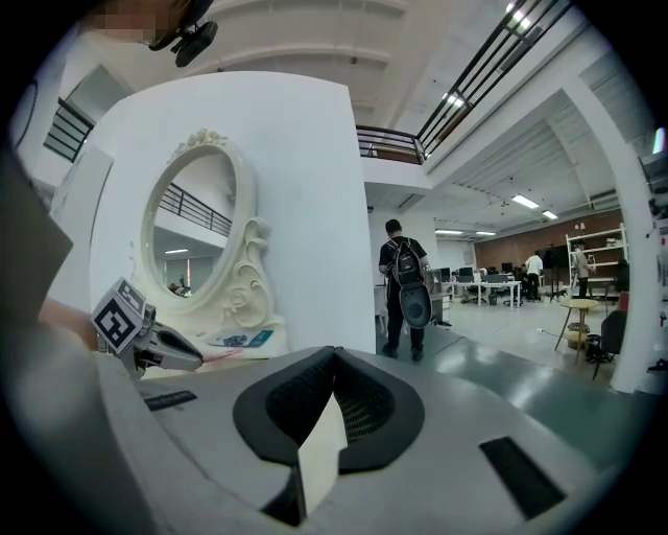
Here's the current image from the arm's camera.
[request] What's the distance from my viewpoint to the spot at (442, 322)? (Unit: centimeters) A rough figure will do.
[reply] 301 cm
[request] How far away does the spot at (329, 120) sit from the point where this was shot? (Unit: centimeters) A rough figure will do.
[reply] 54 cm
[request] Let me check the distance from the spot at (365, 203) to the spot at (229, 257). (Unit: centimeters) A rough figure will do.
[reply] 47 cm
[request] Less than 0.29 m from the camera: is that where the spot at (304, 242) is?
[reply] no
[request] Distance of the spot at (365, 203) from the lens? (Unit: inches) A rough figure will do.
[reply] 21 in
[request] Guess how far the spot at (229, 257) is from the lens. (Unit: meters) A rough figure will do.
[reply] 0.40 m
